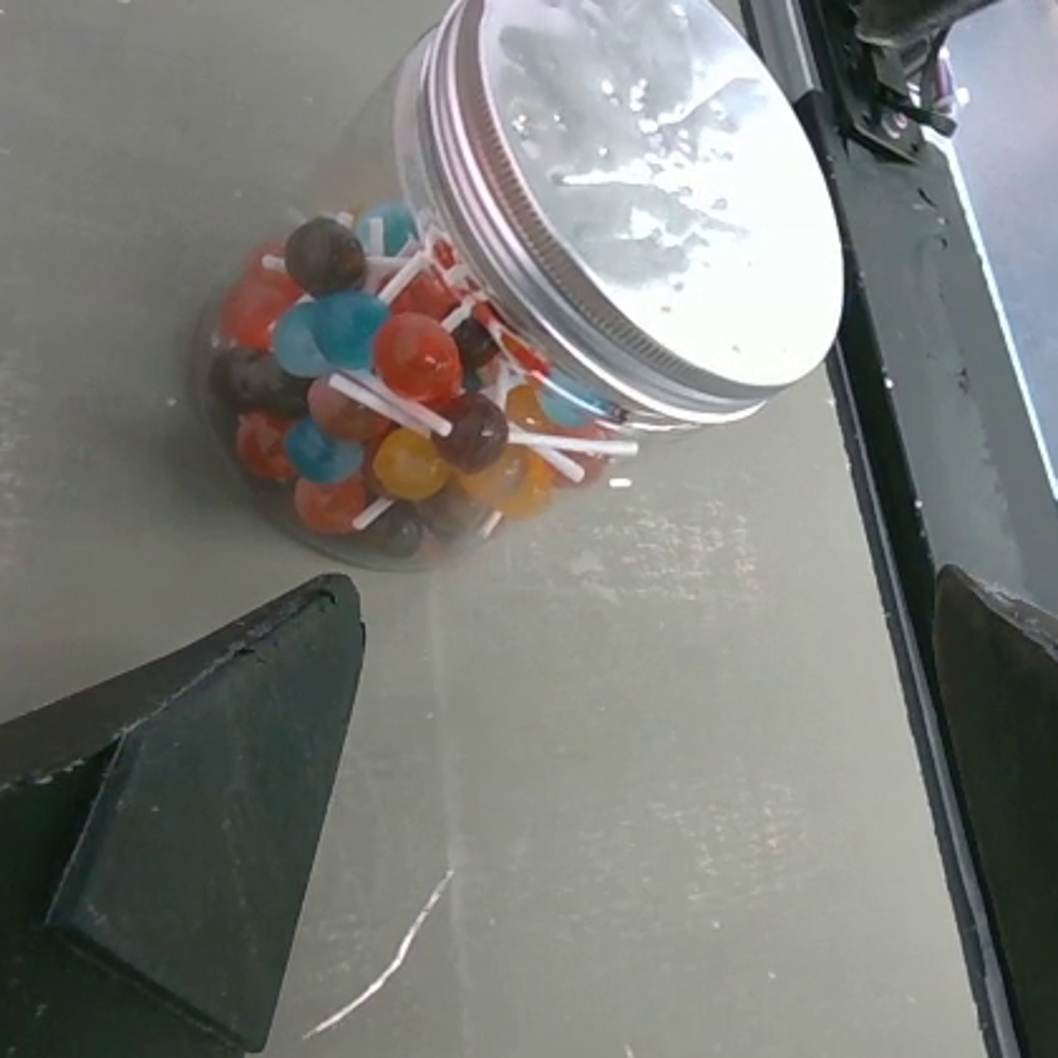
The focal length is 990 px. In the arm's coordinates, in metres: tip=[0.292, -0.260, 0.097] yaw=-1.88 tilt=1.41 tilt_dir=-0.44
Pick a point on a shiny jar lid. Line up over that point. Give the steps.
Shiny jar lid: at (628, 180)
Going straight down, the gripper lands at: (389, 710)
Offset right in the image ≈ -0.020 m, ignoring height (the point only appears right of the landing spot because of the viewpoint)
Offset up in the image ≈ 0.058 m
Image right, in the arm's axes = (cos(yaw), sin(yaw)) = (cos(-1.88), sin(-1.88)) = (-0.304, -0.953)
Image up, in the arm's axes = (-sin(yaw), cos(yaw)) = (0.953, -0.304)
Move = offset right × image right + offset up × image up = -0.020 × (-0.304, -0.953) + 0.058 × (0.953, -0.304) = (0.061, 0.001) m
Target = tip + move = (0.292, -0.260) + (0.061, 0.001) = (0.353, -0.259) m
Distance to move = √(0.061² + 0.001²) = 0.061 m
Lined up before the move (within 0.02 m)? 0.061 ≥ 0.02, so no
